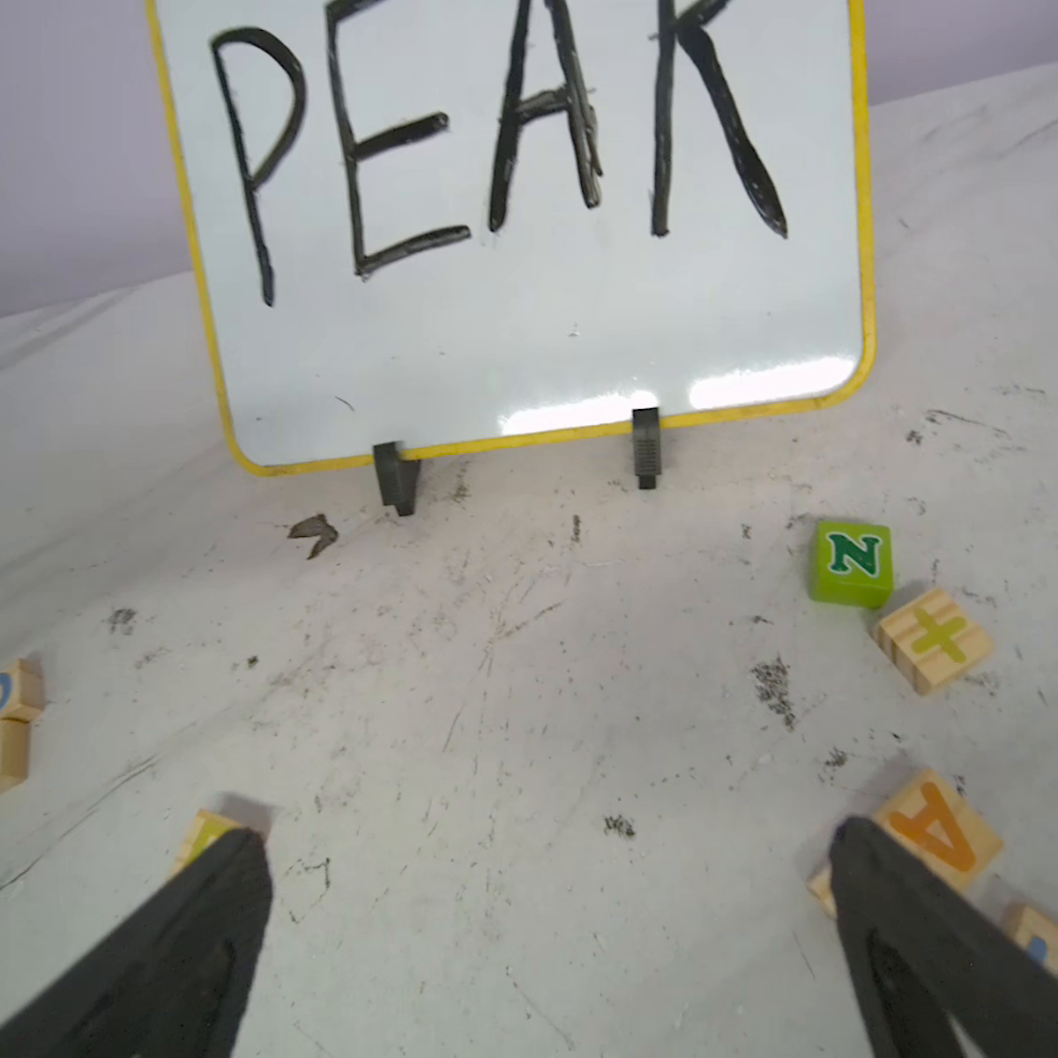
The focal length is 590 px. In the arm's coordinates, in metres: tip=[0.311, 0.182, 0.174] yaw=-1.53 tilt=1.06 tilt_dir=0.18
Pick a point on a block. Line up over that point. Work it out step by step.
Block: pixel (939, 829)
Where the gripper would land: (648, 898)
Error right in the picture ~ 0.103 m
Error up in the picture ~ 0.018 m
Picture right, in the arm's axes = (cos(yaw), sin(yaw)) = (cos(-1.53), sin(-1.53)) = (0.041, -0.999)
Picture up, in the arm's axes = (-sin(yaw), cos(yaw)) = (0.999, 0.041)
Move = error right * picture right + error up * picture up = 0.103 * (0.041, -0.999) + 0.018 * (0.999, 0.041) = (0.022, -0.102) m
Goal = tip + move = (0.311, 0.182) + (0.022, -0.102) = (0.333, 0.080) m
Length of the move = sqrt(0.022**2 + (-0.102)**2) = 0.104 m
Lined up before moving (within 0.02 m)? 0.104 >= 0.02, so no
